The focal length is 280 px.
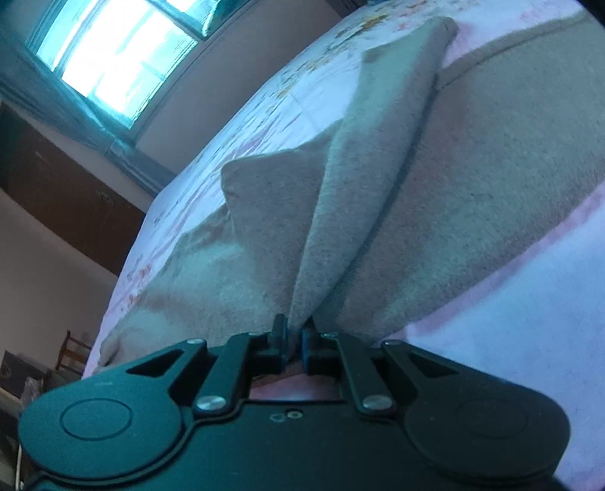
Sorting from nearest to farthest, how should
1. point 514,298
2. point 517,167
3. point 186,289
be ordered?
point 514,298
point 517,167
point 186,289

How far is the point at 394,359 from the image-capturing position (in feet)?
0.259

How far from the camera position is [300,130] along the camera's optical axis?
35.1 centimetres

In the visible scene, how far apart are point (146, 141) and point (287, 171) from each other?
6.051 feet

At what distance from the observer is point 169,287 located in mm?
308

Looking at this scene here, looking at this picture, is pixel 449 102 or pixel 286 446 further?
pixel 449 102

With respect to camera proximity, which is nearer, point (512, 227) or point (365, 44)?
point (512, 227)

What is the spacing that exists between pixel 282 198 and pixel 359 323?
4.06 inches

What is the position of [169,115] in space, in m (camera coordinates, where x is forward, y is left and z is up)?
(1.492, 0.809, 0.895)

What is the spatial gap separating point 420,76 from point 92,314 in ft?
8.687

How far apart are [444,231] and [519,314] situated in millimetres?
56

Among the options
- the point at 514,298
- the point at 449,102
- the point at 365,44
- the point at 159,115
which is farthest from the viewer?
the point at 159,115

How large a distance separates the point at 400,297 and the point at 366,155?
79mm

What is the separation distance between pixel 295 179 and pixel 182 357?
0.144m

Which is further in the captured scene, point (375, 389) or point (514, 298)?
point (514, 298)

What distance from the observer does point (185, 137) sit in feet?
5.244

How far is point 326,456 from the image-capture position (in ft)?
0.138

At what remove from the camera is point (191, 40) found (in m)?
1.280

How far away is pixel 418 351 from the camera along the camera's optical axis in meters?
0.083

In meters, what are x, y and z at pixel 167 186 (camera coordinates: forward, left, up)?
(1.352, 0.690, 0.374)

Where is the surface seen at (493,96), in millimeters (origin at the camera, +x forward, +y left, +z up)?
(136, -135, 111)

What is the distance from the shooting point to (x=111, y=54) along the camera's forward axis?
3.928ft

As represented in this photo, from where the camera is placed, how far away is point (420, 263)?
11.6cm
